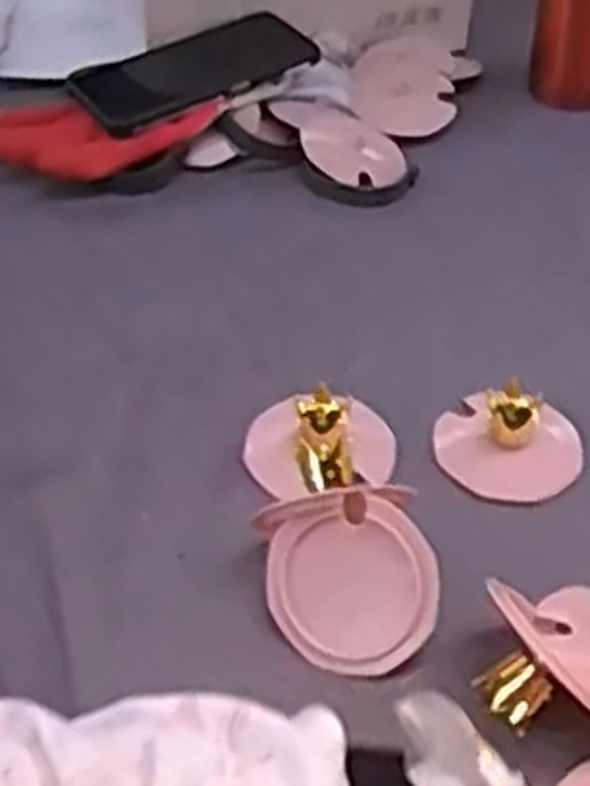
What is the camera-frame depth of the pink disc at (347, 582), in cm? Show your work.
Opposite edges: (355, 486), (355, 679)
Real size parallel to the image plane ≈ 8.2 cm
Size in the image = 679 − 486 = 193 px
Focal length ≈ 1230 px
Distance = focal length × real size ÷ size in the image = 1230 × 8.2 ÷ 193 = 52.3 cm
